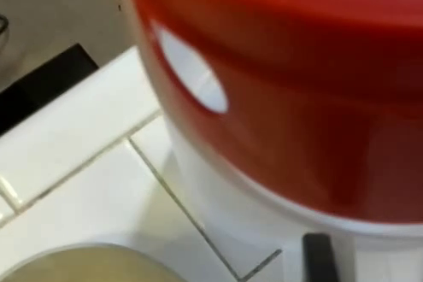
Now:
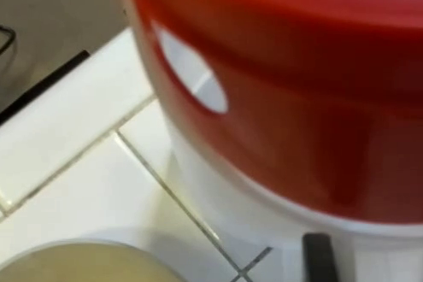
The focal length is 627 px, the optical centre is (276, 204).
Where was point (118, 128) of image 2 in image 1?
[130, 136]
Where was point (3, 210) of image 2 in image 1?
[15, 208]
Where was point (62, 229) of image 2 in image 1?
[71, 230]
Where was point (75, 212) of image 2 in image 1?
[84, 214]
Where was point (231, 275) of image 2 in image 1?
out of view
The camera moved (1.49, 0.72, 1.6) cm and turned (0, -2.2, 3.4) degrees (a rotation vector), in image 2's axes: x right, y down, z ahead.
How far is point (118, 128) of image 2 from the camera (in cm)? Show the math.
Match in image 1: (130, 136)
Lens distortion: small
Without the rotation = (130, 136) rotated by (0, 2.2, -3.4) degrees = (151, 145)
Disparity in x = 151 − 118 = 33 px
Pixels from centre = 151 − 276 = -125 px
Depth = (focal length × move right − pixels from centre × move ahead) / disparity = (627 × 1.49 − (-125) × 1.6) / 33 = (934.23 − (-200)) / 33 = 1134.23 / 33 = 34.4 cm
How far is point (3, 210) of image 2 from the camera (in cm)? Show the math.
Match in image 1: (15, 208)
Lens distortion: small
Without the rotation = (15, 208) rotated by (0, 2.2, -3.4) degrees = (43, 222)
Disparity in x = 43 − 3 = 40 px
Pixels from centre = 43 − 276 = -233 px
Depth = (focal length × move right − pixels from centre × move ahead) / disparity = (627 × 1.49 − (-233) × 1.6) / 40 = (934.23 − (-372.8)) / 40 = 1307.03 / 40 = 32.7 cm
